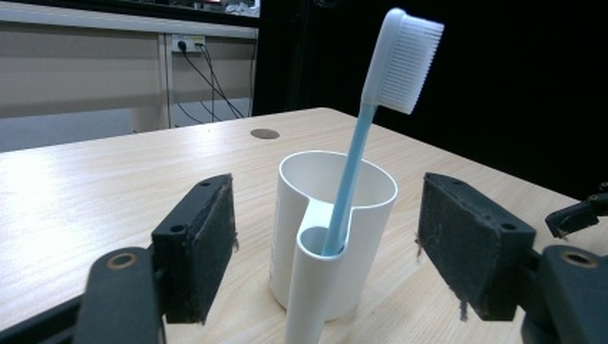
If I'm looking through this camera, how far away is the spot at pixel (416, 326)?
22.1 centimeters
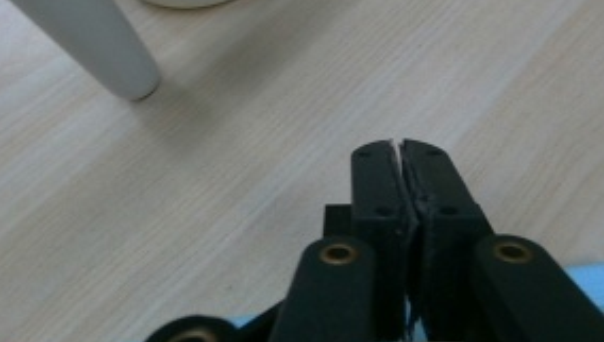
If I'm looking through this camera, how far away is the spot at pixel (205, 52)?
16.3 centimeters
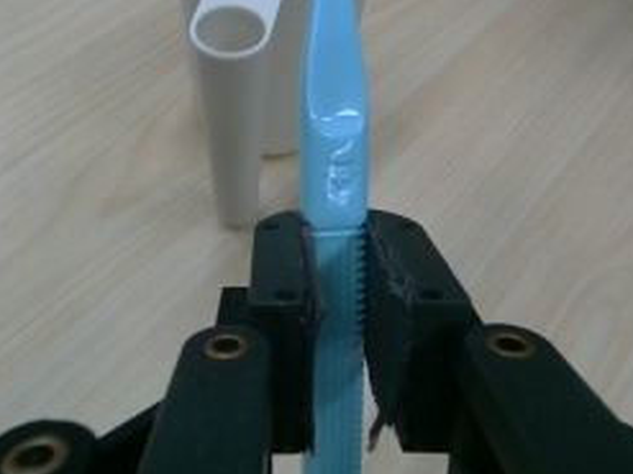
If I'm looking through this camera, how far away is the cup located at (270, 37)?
14.7 centimeters
